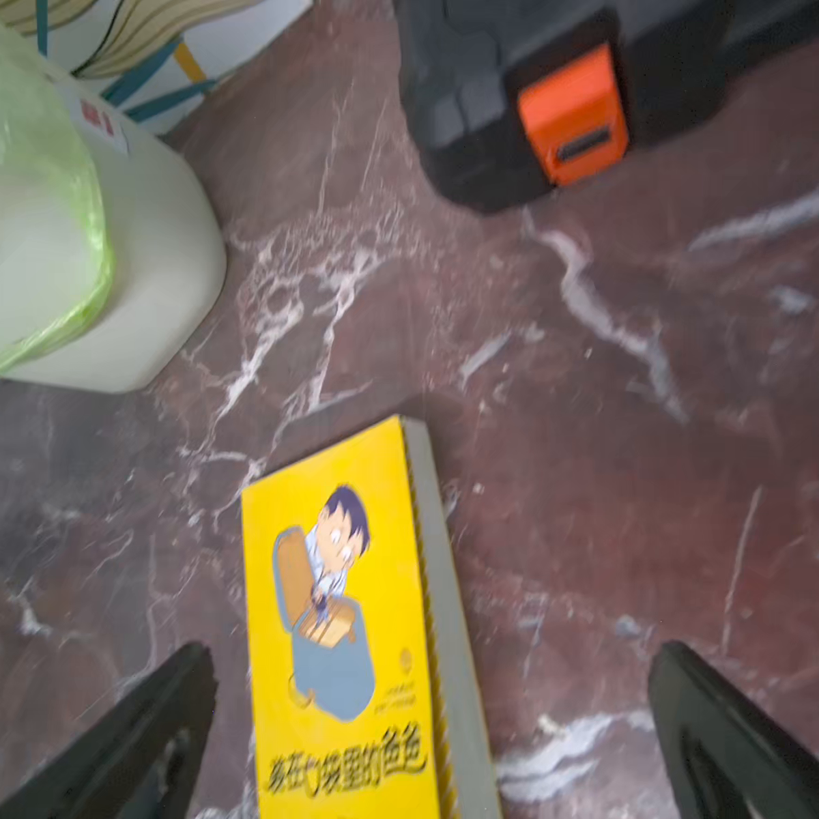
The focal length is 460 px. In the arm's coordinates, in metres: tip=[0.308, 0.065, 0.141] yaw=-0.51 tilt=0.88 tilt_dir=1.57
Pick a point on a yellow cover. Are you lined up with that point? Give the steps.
Yellow cover: at (334, 592)
Going straight down, the gripper lands at: (581, 599)
Error right in the image ~ -0.124 m
Error up in the image ~ -0.002 m
Image right, in the arm's axes = (cos(yaw), sin(yaw)) = (cos(-0.51), sin(-0.51)) = (0.873, -0.488)
Image up, in the arm's axes = (-sin(yaw), cos(yaw)) = (0.488, 0.873)
Move = error right * image right + error up * image up = -0.124 * (0.873, -0.488) + (-0.002) * (0.488, 0.873) = (-0.109, 0.059) m
Target = tip + move = (0.308, 0.065) + (-0.109, 0.059) = (0.199, 0.124) m
Distance to move = sqrt((-0.109)**2 + 0.059**2) = 0.124 m
Lined up (within 0.02 m)? 0.124 >= 0.02, so no
